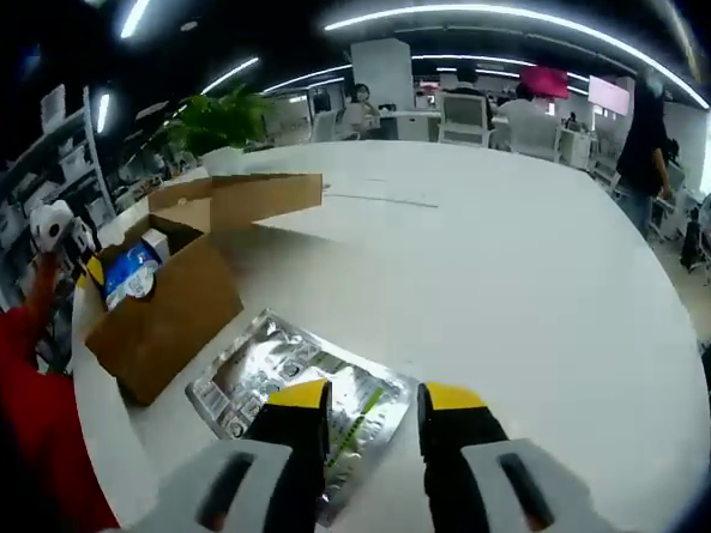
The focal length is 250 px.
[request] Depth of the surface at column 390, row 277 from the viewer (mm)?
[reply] 262mm
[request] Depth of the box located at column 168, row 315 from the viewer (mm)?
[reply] 172mm
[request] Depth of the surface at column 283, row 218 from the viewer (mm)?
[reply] 422mm
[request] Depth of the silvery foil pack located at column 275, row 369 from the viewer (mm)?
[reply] 186mm
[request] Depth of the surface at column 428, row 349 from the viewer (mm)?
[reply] 186mm
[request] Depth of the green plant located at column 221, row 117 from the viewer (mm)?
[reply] 600mm
